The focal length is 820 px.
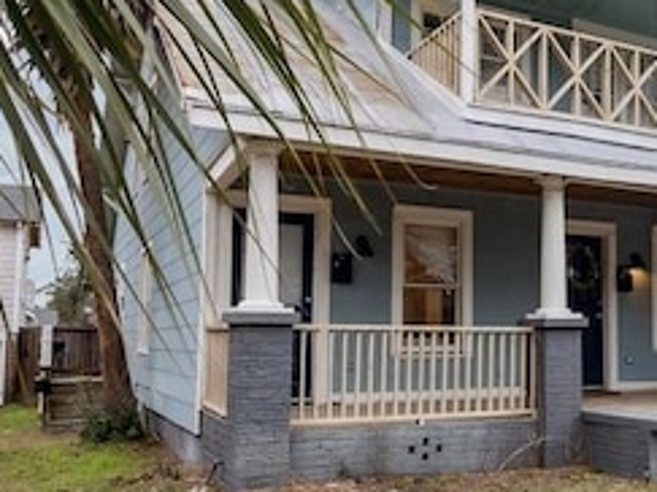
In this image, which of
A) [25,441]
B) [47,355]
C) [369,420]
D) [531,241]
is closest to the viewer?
[369,420]

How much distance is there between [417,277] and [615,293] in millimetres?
2845

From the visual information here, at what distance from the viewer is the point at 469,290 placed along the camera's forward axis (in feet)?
32.8

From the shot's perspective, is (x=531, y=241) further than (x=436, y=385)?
Yes

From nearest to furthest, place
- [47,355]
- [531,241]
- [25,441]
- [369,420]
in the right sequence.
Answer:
[369,420] → [531,241] → [25,441] → [47,355]

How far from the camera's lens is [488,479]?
7.33 meters

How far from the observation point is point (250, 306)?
7338 millimetres

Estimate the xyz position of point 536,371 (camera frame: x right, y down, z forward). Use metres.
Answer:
(2.10, 1.27, 8.04)

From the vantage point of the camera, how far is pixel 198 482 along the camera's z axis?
26.5 feet

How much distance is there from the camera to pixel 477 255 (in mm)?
10101

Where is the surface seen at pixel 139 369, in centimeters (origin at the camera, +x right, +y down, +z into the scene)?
(-263, 185, 1300)

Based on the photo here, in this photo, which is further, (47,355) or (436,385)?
(47,355)

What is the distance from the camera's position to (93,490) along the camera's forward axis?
8.24 m

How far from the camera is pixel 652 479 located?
22.6 feet

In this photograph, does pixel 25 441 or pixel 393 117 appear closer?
pixel 393 117

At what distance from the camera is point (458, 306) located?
10.0m

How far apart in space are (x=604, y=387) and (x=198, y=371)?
5.23 meters

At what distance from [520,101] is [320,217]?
9.84 ft

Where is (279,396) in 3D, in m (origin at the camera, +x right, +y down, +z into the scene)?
(-0.37, 1.29, 7.21)

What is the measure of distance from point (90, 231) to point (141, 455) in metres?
9.44

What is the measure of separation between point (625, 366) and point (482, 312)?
91.4 inches

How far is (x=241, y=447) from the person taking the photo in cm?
714

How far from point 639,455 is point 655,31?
736cm
